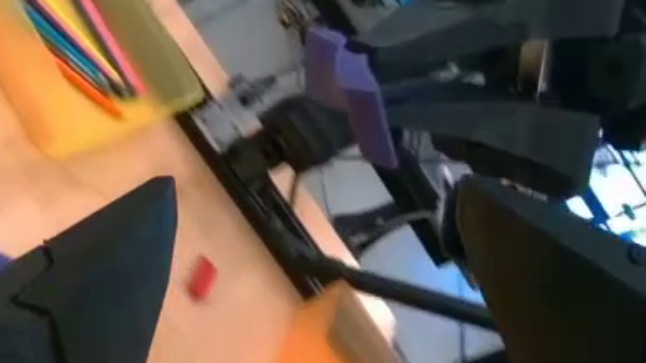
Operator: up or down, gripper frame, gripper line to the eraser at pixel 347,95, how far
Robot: 0.4 inches up
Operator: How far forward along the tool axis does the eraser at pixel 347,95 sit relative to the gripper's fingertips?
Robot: 1.5 inches
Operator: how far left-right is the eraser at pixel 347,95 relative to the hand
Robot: 0.4 inches right
